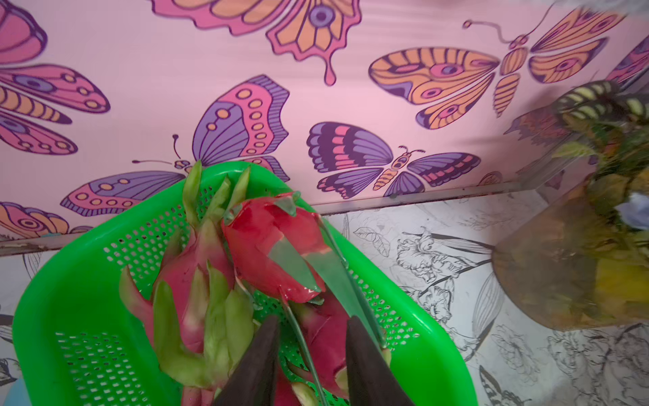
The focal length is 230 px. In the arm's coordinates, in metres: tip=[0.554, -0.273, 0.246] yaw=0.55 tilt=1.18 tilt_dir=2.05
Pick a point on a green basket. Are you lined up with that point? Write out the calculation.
Green basket: at (89, 362)
Going straight down, the gripper lands at: (283, 377)
Offset right in the image ≈ -0.177 m
Offset up in the image ≈ 0.003 m
Image right, in the arm's axes = (cos(yaw), sin(yaw)) = (cos(0.55), sin(0.55)) = (0.853, 0.523)
Image up, in the arm's axes = (-sin(yaw), cos(yaw)) = (-0.523, 0.853)
Move = offset right × image right + offset up × image up = -0.177 × (0.853, 0.523) + 0.003 × (-0.523, 0.853) = (-0.153, -0.090) m
Goal = tip + move = (0.554, -0.273) + (-0.153, -0.090) = (0.401, -0.363) m
Length of the move = √((-0.153)² + (-0.090)²) = 0.178 m
Lined up (within 0.02 m)? 0.178 ≥ 0.02, so no
